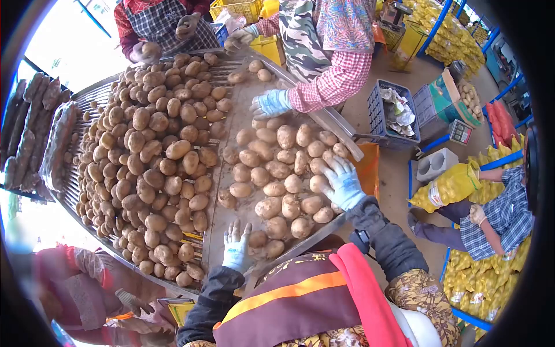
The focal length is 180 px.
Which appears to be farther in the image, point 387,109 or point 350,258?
point 387,109

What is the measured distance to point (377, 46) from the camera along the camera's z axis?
118.6 cm

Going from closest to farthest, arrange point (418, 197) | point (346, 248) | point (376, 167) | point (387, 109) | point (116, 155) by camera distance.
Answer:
point (346, 248), point (116, 155), point (376, 167), point (418, 197), point (387, 109)

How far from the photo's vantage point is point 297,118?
58.7 cm

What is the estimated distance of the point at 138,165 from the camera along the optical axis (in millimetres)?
436

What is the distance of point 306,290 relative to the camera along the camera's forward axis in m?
0.22

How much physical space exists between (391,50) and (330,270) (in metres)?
2.39

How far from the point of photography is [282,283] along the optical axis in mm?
268

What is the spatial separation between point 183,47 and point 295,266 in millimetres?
950

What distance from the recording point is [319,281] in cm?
23.5

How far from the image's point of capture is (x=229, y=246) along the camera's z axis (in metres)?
0.45

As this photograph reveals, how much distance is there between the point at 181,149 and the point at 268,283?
42.1 centimetres

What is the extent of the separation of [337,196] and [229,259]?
0.32m

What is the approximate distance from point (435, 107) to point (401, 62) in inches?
38.19

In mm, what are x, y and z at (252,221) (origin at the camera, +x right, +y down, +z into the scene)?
(-56, 156, 546)

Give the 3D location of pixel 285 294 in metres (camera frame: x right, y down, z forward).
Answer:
(0.024, 0.189, 0.226)

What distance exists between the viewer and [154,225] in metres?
0.44

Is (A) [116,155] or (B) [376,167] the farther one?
(B) [376,167]

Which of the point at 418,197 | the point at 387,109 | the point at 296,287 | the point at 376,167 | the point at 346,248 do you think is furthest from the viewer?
the point at 387,109

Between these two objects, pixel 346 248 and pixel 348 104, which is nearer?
pixel 346 248

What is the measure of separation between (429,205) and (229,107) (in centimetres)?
136.7

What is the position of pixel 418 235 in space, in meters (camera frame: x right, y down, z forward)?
(1.070, 0.456, 0.870)

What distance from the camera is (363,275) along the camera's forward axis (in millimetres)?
210
